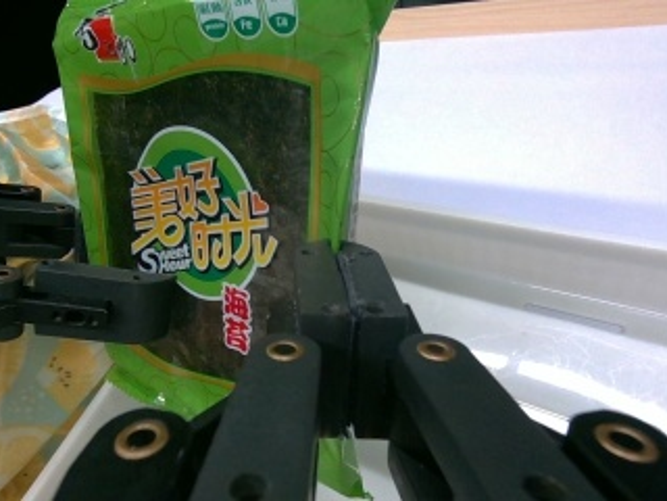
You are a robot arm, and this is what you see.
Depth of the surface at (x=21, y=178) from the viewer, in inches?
approximately 9.7 in
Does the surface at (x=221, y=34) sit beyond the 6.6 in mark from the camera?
nope
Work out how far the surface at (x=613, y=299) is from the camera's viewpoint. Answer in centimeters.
approximately 18.1 cm
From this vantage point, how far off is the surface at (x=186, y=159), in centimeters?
approximately 11.2 cm
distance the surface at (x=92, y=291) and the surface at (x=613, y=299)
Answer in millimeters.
approximately 182 mm
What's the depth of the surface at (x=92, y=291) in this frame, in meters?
approximately 0.114 m
